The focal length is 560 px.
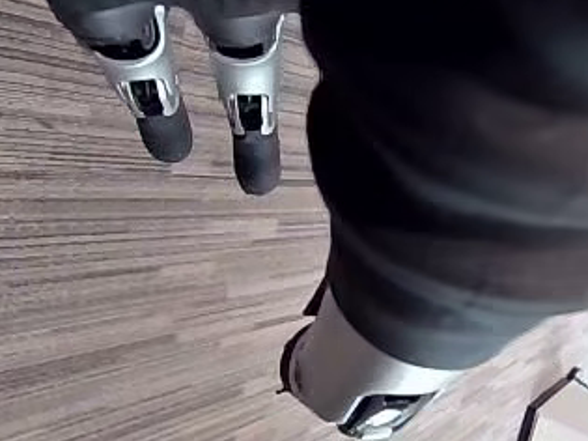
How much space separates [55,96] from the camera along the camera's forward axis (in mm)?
632

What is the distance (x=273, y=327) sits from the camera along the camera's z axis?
3.384 feet

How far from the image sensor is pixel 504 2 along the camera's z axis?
0.062 m

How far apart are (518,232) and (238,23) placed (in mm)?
76

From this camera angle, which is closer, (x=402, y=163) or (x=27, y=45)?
(x=402, y=163)

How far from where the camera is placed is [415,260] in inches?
3.28

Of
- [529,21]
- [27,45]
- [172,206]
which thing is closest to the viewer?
[529,21]

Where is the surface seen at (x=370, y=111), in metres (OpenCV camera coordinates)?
(0.010, -0.014, 0.073)

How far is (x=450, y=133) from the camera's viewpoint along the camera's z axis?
68 mm

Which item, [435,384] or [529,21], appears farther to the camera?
[435,384]

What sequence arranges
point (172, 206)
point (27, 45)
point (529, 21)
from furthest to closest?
point (172, 206) > point (27, 45) > point (529, 21)

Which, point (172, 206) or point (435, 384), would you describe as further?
point (172, 206)

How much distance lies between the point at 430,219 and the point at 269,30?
3.07 inches

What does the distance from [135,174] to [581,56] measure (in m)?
0.715

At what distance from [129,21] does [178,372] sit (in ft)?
2.765

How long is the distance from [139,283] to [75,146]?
212 millimetres

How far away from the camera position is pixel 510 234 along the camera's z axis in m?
0.076

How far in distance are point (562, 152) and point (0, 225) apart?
0.663m

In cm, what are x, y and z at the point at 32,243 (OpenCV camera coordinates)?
(-29.5, 2.9, 66.5)

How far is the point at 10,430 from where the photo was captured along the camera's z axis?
2.353 feet

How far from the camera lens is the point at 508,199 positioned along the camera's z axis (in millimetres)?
71

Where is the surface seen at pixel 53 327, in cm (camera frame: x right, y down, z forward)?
(-29.6, 13.5, 71.6)

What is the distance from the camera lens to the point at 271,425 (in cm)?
112.6
